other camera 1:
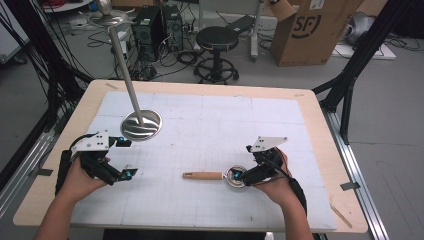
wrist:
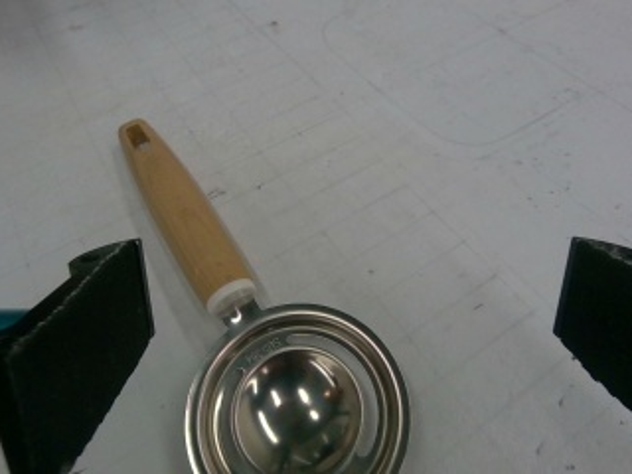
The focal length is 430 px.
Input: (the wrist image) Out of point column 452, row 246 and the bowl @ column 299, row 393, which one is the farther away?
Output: I'd go with point column 452, row 246.
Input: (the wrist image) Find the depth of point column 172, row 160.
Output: The depth is 197 mm.
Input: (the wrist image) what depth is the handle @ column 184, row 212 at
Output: It's roughly 176 mm from the lens.
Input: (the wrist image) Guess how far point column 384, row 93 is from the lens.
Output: Approximately 244 mm.
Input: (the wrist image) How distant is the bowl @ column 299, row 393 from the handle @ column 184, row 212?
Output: approx 86 mm
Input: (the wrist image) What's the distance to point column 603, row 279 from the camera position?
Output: Roughly 80 mm from the viewpoint.
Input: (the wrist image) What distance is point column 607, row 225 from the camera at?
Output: It's about 192 mm away.
